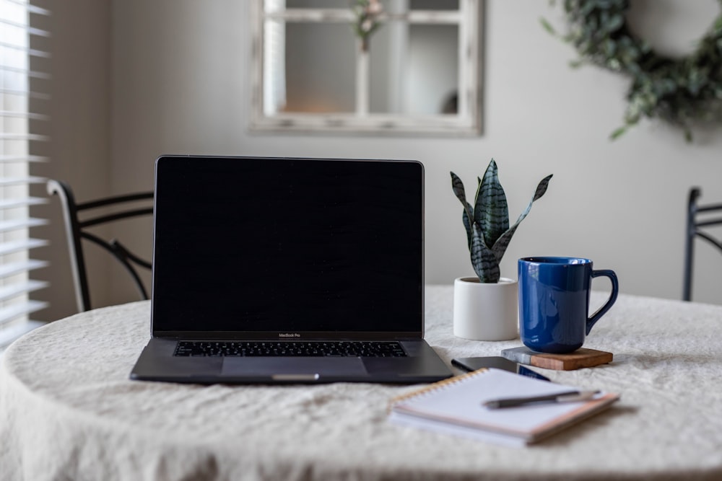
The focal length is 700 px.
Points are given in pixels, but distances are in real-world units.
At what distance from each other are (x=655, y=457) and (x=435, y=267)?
7.35 ft

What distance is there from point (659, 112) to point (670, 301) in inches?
61.7

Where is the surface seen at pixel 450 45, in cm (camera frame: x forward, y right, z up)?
(293, 37, 82)

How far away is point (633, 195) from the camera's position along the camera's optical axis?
2779mm

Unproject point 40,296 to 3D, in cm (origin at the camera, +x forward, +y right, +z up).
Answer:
(222, -102, -18)

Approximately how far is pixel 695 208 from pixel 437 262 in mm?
968

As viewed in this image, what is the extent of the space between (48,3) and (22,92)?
401 mm

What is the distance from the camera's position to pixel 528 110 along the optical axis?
277 cm

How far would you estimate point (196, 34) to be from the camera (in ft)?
9.05

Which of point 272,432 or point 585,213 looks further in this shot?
point 585,213

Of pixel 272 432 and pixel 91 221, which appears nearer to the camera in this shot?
pixel 272 432

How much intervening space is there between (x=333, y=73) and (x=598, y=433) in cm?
279

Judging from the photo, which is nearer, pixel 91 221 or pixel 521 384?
pixel 521 384

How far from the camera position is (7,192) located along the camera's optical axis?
2.12 meters

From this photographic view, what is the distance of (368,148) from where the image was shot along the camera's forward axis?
2.79 m

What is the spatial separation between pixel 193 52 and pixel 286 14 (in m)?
0.40

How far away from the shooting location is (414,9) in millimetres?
3377

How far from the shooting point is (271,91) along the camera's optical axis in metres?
2.88

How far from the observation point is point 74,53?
244 cm

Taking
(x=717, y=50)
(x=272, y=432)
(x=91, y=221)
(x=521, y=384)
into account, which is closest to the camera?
(x=272, y=432)

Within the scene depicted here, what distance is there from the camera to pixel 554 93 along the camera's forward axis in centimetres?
276

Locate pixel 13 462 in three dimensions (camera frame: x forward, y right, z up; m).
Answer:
(0.74, -0.37, -0.24)

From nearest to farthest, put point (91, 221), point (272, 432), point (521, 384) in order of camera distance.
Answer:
1. point (272, 432)
2. point (521, 384)
3. point (91, 221)
